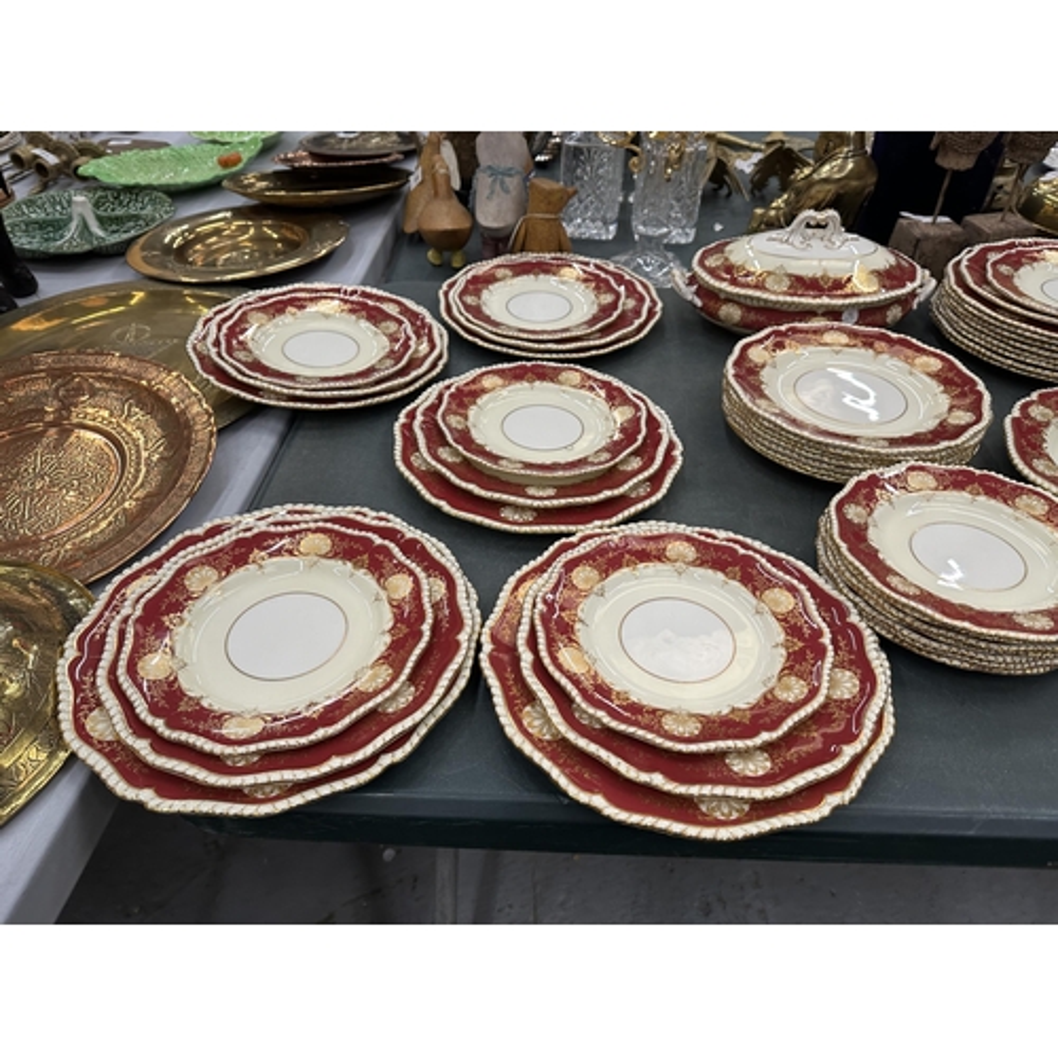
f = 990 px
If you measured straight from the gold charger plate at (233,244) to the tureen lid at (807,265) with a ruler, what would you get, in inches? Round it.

That's roughly 27in.

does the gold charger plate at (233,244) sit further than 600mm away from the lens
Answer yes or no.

yes

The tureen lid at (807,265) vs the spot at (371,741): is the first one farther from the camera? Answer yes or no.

yes

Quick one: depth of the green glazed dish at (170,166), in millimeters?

It's roughly 1395mm from the lens.

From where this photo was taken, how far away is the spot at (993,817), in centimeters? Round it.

That's 66cm.

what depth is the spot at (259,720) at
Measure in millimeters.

Maybe 657mm.

